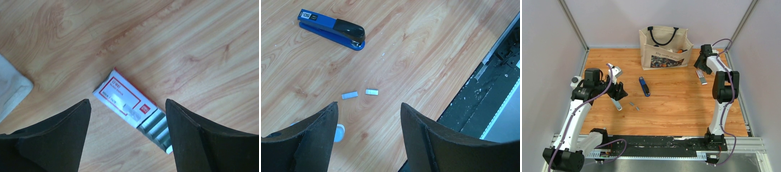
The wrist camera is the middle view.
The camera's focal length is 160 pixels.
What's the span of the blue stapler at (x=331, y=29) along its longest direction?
147mm end to end.

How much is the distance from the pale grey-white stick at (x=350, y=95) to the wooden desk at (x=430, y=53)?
roughly 237mm

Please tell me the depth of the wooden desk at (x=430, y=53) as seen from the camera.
About 405mm from the camera.

